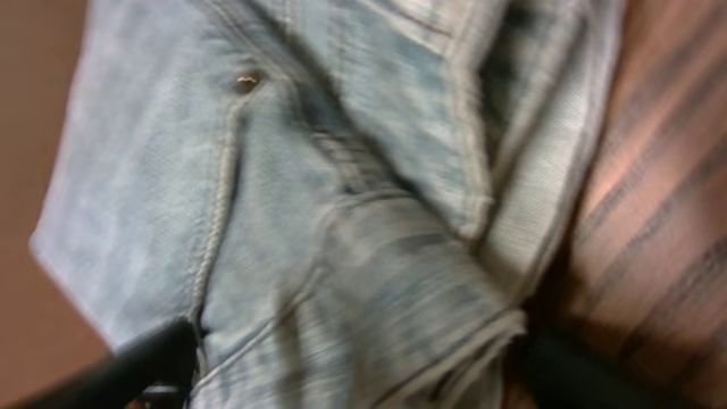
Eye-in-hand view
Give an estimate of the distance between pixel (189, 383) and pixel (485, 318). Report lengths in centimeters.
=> roughly 7.1 cm
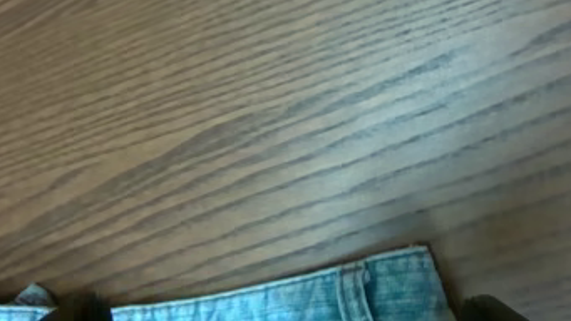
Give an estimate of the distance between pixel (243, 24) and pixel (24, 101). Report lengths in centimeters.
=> roughly 13.2 cm
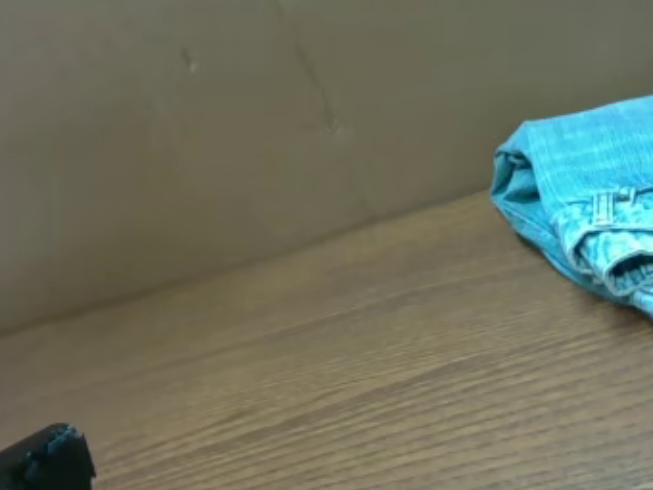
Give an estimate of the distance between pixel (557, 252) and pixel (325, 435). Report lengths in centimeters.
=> roughly 20.2 cm
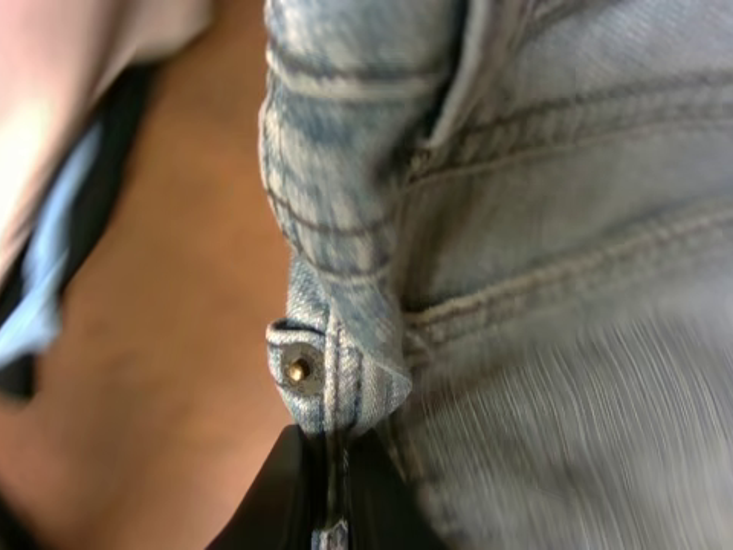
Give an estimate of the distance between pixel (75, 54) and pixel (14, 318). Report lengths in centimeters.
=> roughly 20.1 cm
